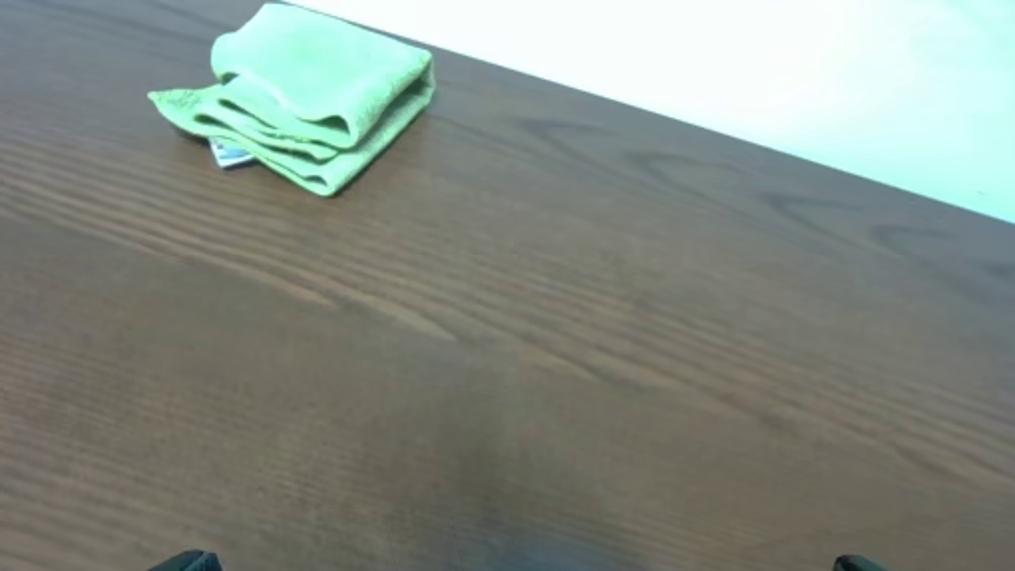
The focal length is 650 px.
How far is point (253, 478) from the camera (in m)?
0.243
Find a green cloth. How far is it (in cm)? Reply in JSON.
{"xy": [321, 90], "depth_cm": 38.8}
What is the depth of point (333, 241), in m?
0.348
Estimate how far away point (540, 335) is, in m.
0.336
